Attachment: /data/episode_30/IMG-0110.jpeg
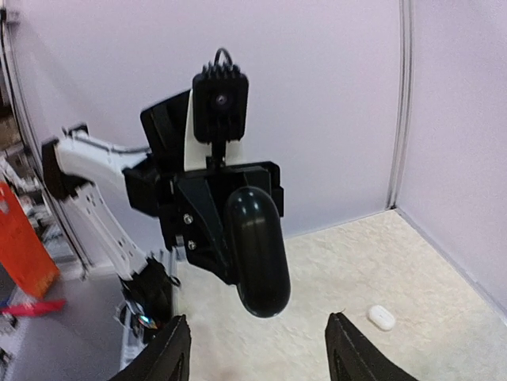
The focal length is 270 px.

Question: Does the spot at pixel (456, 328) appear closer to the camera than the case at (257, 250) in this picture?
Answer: no

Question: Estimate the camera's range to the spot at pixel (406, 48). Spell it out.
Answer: sixty-one centimetres

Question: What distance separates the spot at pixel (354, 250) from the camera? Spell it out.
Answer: sixty-nine centimetres

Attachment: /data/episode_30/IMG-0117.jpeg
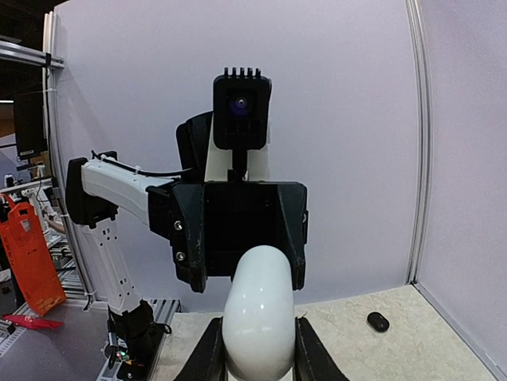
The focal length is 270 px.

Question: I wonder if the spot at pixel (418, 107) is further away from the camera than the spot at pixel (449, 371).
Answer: yes

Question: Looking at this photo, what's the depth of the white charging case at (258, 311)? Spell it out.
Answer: eight centimetres

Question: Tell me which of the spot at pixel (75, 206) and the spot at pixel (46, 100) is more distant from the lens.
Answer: the spot at pixel (46, 100)

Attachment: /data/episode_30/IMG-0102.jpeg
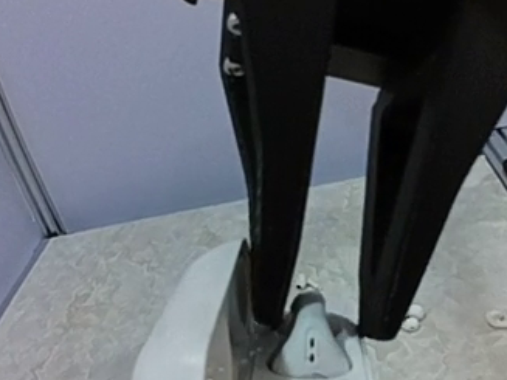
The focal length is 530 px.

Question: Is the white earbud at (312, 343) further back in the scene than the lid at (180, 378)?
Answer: yes

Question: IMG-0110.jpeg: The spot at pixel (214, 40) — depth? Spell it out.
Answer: fifty-three centimetres

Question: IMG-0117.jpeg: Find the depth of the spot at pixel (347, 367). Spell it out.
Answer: forty-six centimetres

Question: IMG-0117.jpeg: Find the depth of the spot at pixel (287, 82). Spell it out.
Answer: sixty-two centimetres

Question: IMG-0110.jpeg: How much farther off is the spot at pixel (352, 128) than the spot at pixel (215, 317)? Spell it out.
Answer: sixteen centimetres

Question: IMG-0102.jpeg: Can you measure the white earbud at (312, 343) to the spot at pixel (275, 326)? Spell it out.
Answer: one centimetre

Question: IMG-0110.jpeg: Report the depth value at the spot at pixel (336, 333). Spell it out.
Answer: eight centimetres

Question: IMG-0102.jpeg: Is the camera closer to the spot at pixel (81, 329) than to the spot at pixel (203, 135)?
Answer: yes

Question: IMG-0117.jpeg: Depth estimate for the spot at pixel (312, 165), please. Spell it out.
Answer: sixty-six centimetres

